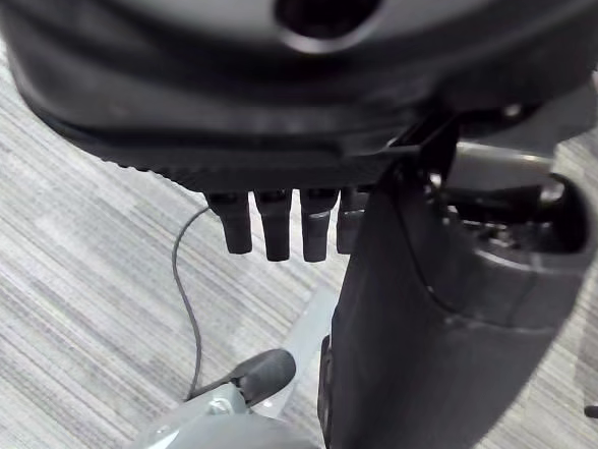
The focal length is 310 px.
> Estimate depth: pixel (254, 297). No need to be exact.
0.56 m.
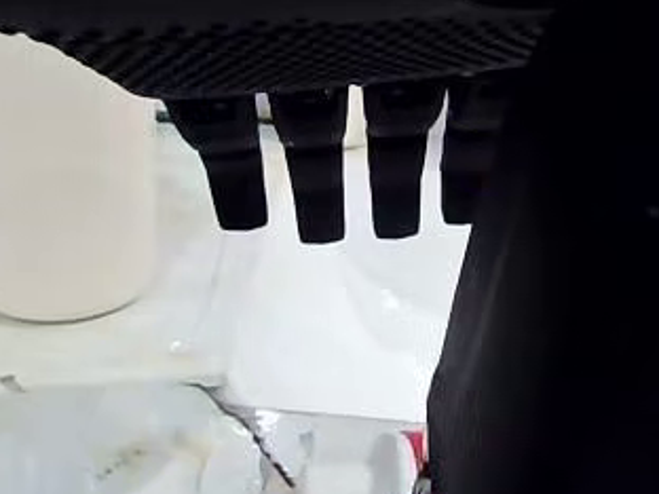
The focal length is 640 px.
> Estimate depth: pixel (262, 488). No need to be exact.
0.20 m.
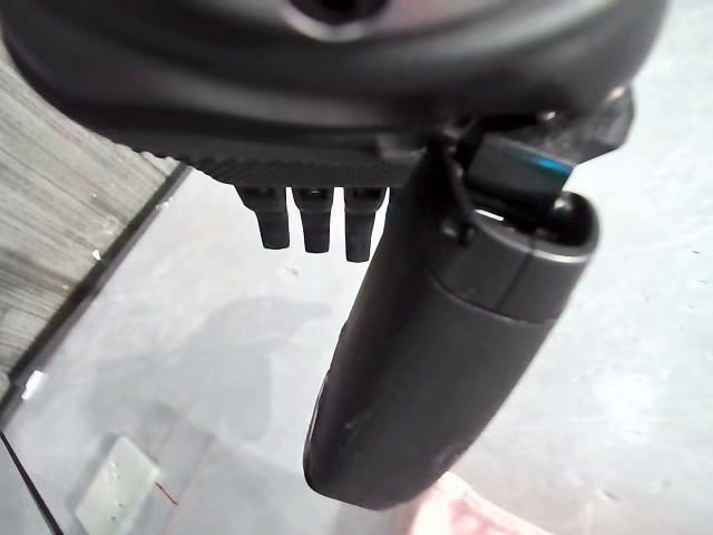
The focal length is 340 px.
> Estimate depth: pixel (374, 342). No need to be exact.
0.07 m.
